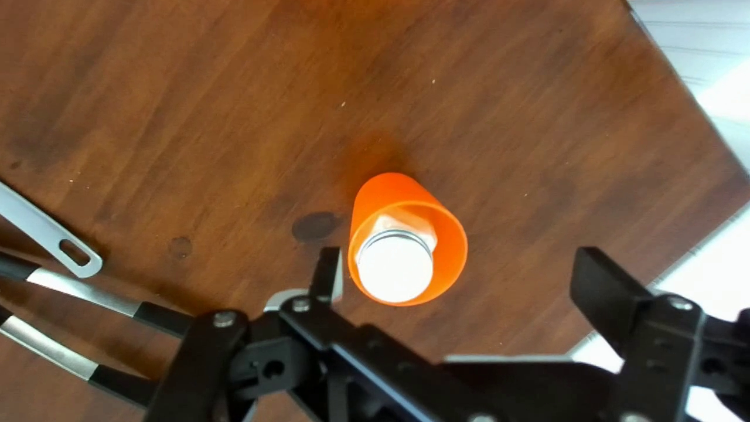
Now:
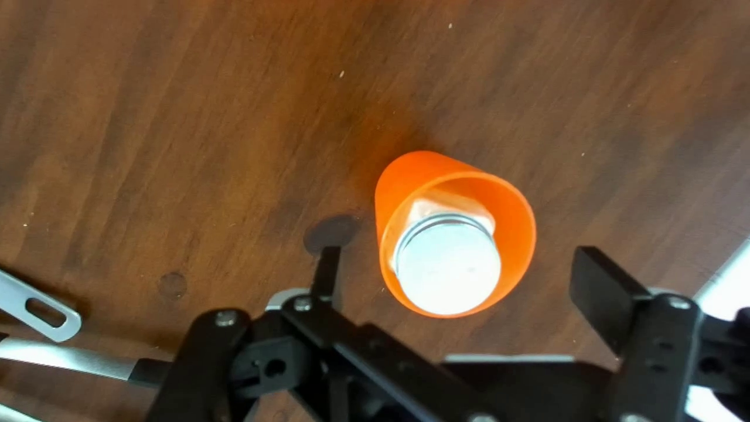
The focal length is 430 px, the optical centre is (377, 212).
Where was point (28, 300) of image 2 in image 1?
[62, 240]
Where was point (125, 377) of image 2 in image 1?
[131, 314]
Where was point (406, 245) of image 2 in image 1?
[368, 247]
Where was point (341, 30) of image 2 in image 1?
[348, 71]
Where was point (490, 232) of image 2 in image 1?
[430, 248]
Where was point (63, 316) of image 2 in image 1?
[88, 258]
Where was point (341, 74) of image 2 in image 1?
[342, 104]
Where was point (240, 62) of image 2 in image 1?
[265, 83]
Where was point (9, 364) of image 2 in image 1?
[35, 288]
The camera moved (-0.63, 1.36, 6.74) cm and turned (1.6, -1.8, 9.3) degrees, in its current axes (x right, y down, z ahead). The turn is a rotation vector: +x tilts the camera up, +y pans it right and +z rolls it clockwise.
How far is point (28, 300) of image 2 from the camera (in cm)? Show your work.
In image 1: (62, 240)
Lens distortion: small
Without the rotation = (62, 240) rotated by (-1.6, 1.8, -9.3) degrees = (90, 300)
Shift in x = 90 - 28 = 62 px
Pixels from centre = 90 - 377 = -287 px
Depth = (focal length · move right - pixels from centre · move ahead) / shift = (430 · (-0.63) - (-287) · 6.74) / 62 = (-270.9 - (-1934.38)) / 62 = 1663.48 / 62 = 26.8 cm
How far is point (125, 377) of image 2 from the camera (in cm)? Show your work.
In image 1: (131, 314)
Lens distortion: small
Without the rotation = (131, 314) rotated by (-1.6, 1.8, -9.3) degrees = (167, 362)
Shift in x = 167 - 125 = 42 px
Pixels from centre = 167 - 377 = -210 px
Depth = (focal length · move right - pixels from centre · move ahead) / shift = (430 · (-0.63) - (-210) · 6.74) / 42 = (-270.9 - (-1415.4)) / 42 = 1144.5 / 42 = 27.2 cm
